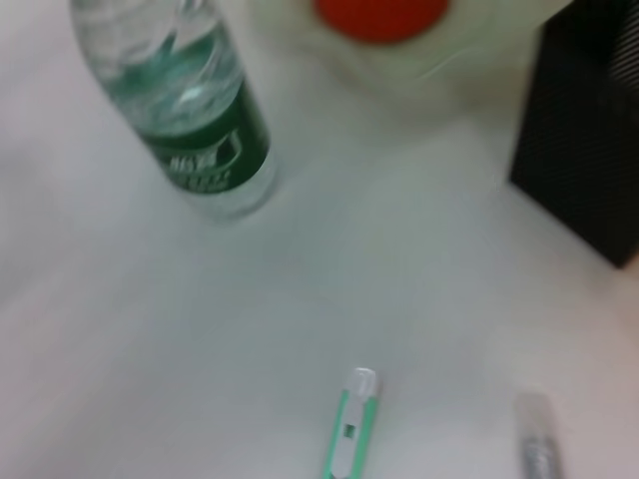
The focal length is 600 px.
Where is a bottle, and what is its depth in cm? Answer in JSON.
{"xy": [195, 120], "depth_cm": 25.7}
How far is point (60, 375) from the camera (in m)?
0.30
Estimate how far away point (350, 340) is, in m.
0.29
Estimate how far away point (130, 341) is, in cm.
30.2
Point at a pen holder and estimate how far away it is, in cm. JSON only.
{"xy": [589, 140], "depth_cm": 24.3}
